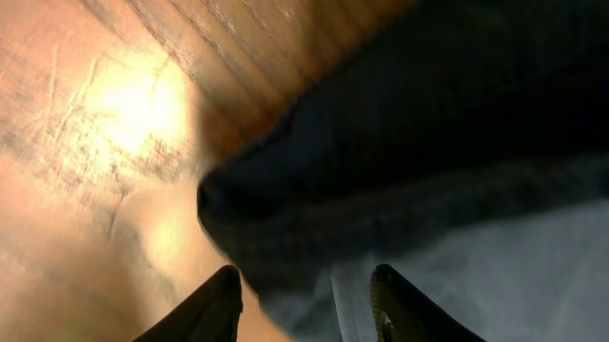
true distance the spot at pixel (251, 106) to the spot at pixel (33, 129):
5.8 centimeters
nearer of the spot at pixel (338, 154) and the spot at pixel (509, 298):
the spot at pixel (338, 154)
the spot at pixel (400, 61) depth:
9.1 centimeters
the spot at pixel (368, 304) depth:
12.7 centimeters
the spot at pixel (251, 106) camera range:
9.1 centimeters
